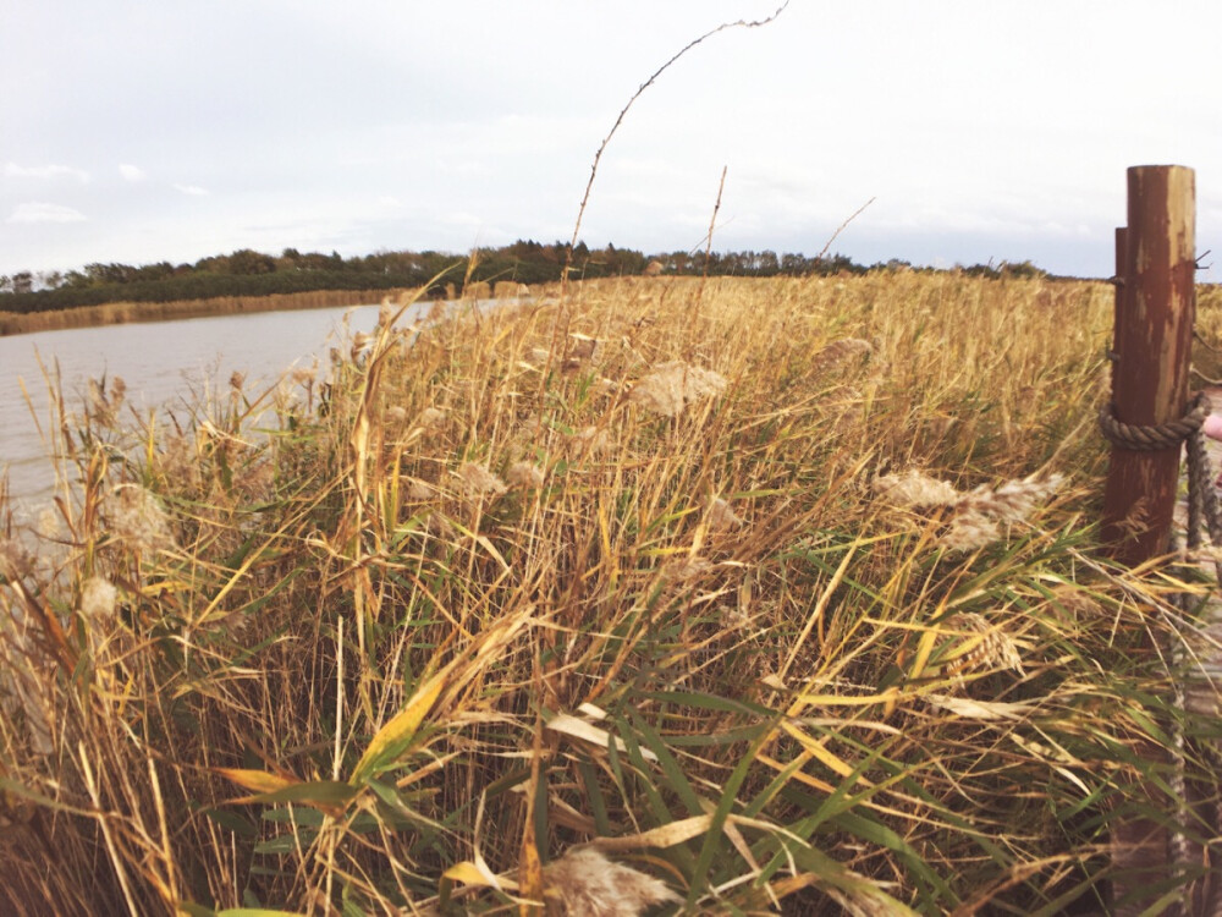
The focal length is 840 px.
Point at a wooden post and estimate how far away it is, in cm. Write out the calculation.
Location: (1150, 356)
Endpoints: (1135, 565), (1165, 165)
Size in the image = sqrt((1165 - 1135)^2 + (565 - 165)^2) = 401 px
True size ≈ 71.5 cm
Distance from the camera = focal length * true size / size in the image = 840 * 71.5 / 401 = 149.8 cm
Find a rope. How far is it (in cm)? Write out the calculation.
Location: (1156, 432)
Endpoints: (1104, 435), (1209, 415)
Size in the image = sqrt((1209 - 1104)^2 + (435 - 415)^2) = 107 px
True size ≈ 19.1 cm
Distance from the camera = focal length * true size / size in the image = 840 * 19.1 / 107 = 149.9 cm
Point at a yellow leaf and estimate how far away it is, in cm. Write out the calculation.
Location: (398, 729)
Endpoints: (352, 784), (449, 670)
Size in the image = sqrt((449 - 352)^2 + (784 - 670)^2) = 150 px
True size ≈ 14.7 cm
Distance from the camera = focal length * true size / size in the image = 840 * 14.7 / 150 = 82.3 cm
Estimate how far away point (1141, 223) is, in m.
1.48
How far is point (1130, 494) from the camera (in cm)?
154.5
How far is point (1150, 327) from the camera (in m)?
1.49
